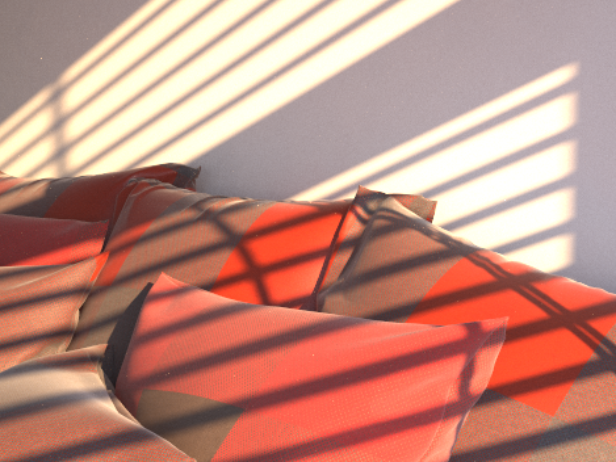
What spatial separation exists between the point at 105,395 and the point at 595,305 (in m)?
0.68

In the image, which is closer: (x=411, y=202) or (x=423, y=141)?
(x=411, y=202)

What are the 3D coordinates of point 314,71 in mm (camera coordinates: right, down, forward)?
(13, -293, 2173)

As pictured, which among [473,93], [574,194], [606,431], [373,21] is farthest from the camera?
[373,21]

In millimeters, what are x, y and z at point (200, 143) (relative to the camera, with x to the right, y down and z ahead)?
(-226, -183, 2483)

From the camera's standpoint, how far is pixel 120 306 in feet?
6.53

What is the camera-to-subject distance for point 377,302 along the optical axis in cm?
161

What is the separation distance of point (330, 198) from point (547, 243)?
0.51 metres

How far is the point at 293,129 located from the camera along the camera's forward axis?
224 centimetres

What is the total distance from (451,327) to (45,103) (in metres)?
1.92

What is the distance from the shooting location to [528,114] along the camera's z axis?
180 centimetres

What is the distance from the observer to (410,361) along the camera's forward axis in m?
1.29

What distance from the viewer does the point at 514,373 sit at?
143 cm

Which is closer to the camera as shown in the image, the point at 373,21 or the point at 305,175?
the point at 373,21

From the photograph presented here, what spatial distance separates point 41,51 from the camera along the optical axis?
296 cm

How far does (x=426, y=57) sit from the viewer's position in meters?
1.95

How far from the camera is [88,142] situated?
284cm

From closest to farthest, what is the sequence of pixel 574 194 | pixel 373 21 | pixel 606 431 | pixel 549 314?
pixel 606 431, pixel 549 314, pixel 574 194, pixel 373 21

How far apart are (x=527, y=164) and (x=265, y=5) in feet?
2.28

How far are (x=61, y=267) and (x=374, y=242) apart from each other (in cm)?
66

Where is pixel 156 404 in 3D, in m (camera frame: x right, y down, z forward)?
(-0.20, 0.23, 1.53)

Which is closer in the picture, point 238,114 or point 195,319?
point 195,319

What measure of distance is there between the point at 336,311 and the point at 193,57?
0.98 meters
